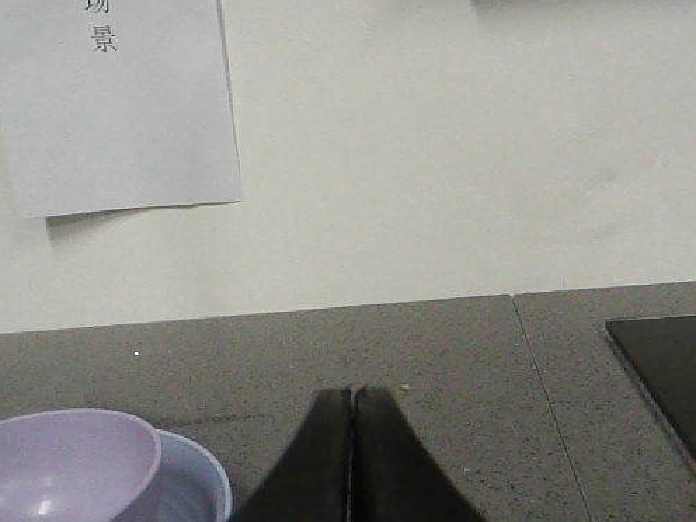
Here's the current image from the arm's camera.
From the camera's viewpoint, is the surface at [626, 289] closer in than the bowl at [31, 493]?
No
Is the separation between the surface at [286, 490] and the camera under 2 inches?
No
camera to the surface at [148, 152] distance pls
(Unit: inches)
25.6
Which has more distance from the camera: the surface at [389, 376] or the surface at [469, 472]?
surface at [389, 376]
What's the camera's distance to the surface at [316, 164]? (Unit: inches)
25.1
